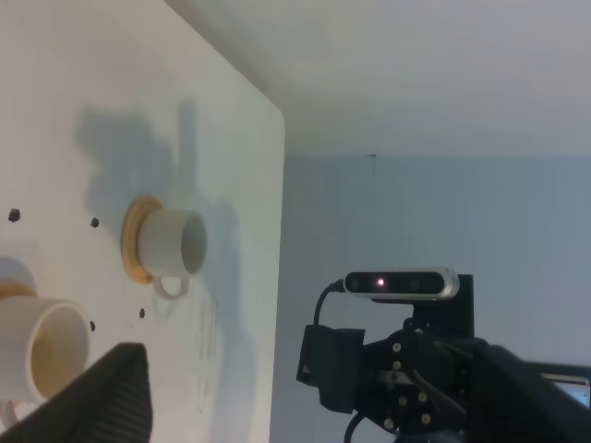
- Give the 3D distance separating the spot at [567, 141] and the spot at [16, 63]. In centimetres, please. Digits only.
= 82.7
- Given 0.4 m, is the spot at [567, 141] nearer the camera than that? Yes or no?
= No.
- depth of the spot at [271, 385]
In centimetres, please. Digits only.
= 83.2
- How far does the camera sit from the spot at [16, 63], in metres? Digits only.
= 0.327
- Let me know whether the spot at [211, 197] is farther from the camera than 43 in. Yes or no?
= No.
